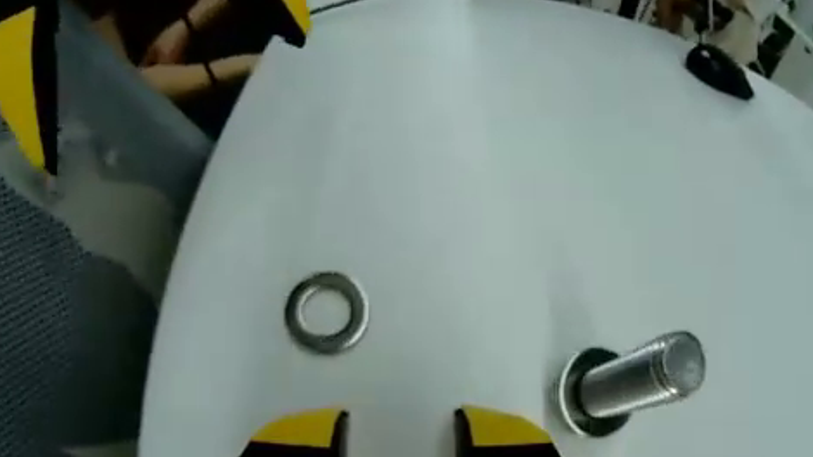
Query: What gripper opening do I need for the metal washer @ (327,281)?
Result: Approximately 3.5 centimetres.
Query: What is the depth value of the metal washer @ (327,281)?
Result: Approximately 15.7 centimetres.
